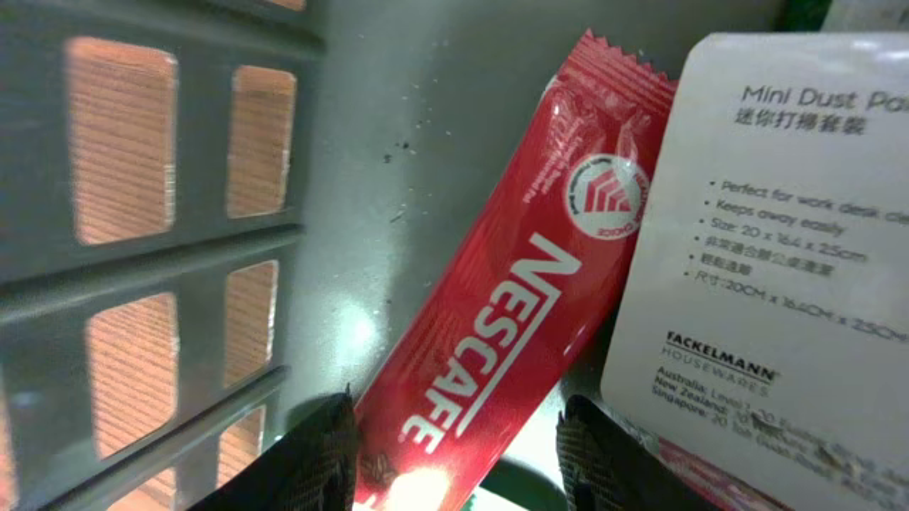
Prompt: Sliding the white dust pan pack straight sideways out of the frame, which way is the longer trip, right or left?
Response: Left

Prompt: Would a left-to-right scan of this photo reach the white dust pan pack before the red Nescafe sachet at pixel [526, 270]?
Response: No

